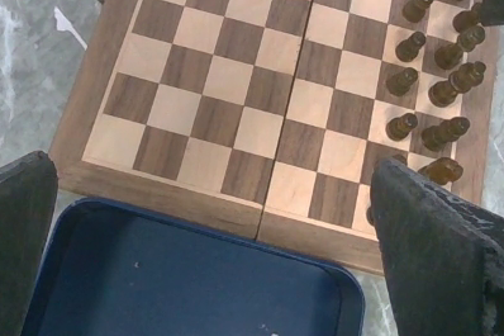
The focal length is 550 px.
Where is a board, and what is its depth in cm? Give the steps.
Position in the image: (226, 109)
Edge pixels: (102, 10), (488, 113)
Size in pixels = sqrt((488 - 102)^2 + (113 - 10)^2) = 400 px
True size: about 28.5 cm
Depth = focal length * true size / size in pixels = 550 * 28.5 / 400 = 39.2 cm
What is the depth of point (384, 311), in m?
0.366
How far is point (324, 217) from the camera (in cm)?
35.5
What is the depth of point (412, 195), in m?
0.116
